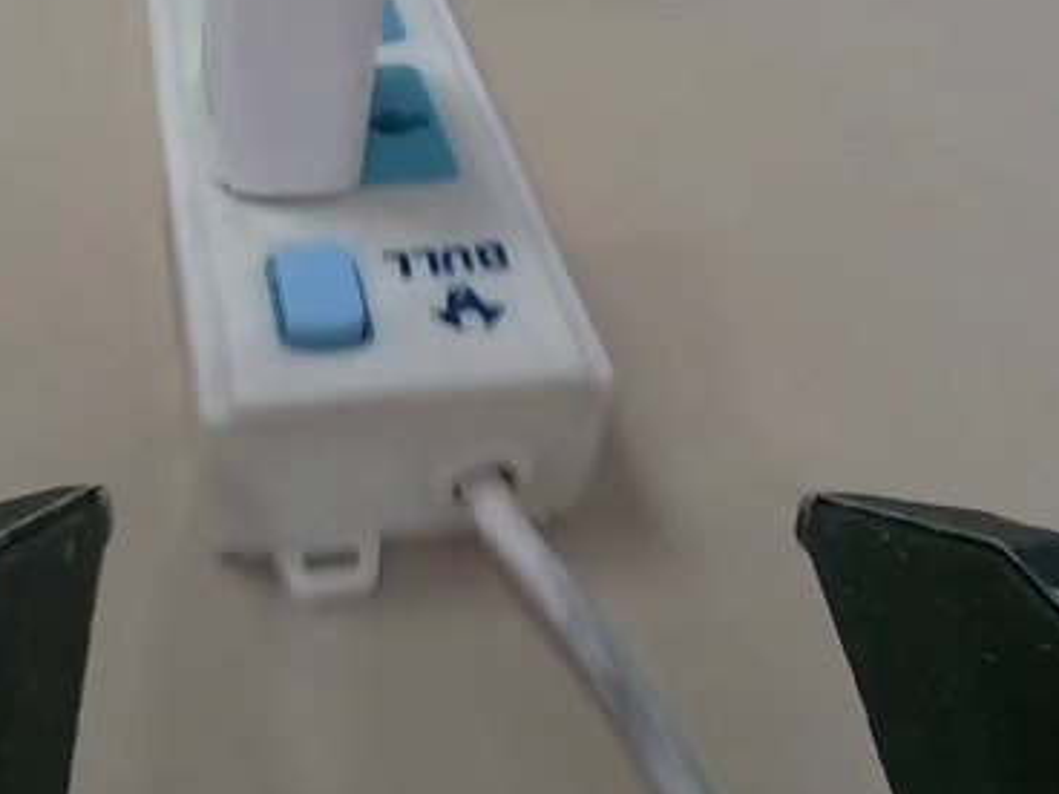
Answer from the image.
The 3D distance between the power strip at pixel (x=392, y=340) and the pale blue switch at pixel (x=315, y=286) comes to 14 mm.
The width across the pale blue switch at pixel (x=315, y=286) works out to 13 mm.
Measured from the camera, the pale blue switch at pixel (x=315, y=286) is 166 mm away.
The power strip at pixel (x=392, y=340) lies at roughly 164 mm from the camera.
